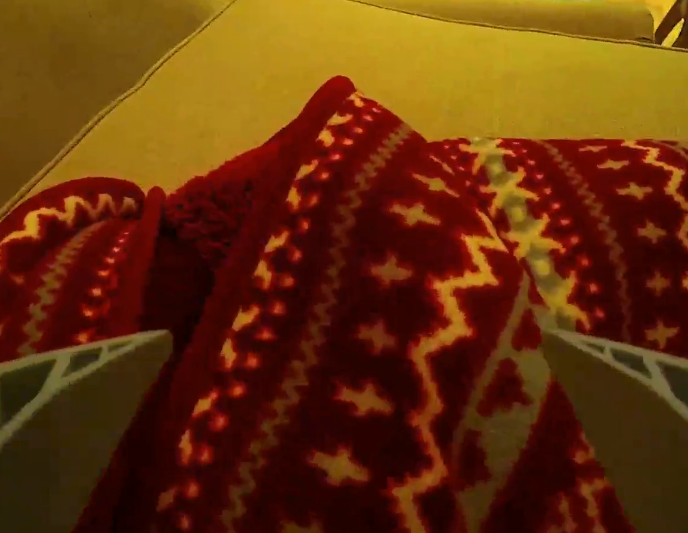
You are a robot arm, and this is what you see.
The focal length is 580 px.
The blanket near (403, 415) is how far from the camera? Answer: The blanket near (403, 415) sits about 6 inches away.
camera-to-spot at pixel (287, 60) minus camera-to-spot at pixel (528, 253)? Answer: Roughly 14 inches farther from the camera.
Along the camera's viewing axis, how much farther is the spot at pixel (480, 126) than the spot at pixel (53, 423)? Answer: Looks like 15 inches.
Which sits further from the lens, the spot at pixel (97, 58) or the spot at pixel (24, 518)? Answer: That's the spot at pixel (97, 58).
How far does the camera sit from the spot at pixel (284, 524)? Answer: Roughly 5 inches from the viewpoint.
